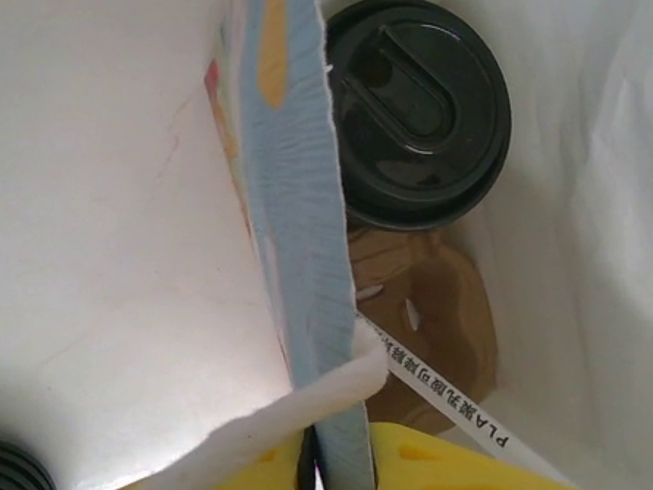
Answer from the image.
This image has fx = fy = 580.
Farther one, pixel 44,357 or pixel 408,167? -> Looks like pixel 44,357.
Farther one, pixel 69,24 or pixel 505,30? -> Looks like pixel 69,24.
Farther one, pixel 455,211 or pixel 154,376? -> Looks like pixel 154,376.
Can you tell how far pixel 515,154 is from the camera, in centimetres? -> Pixel 515,154 sits about 24.3 centimeters away.
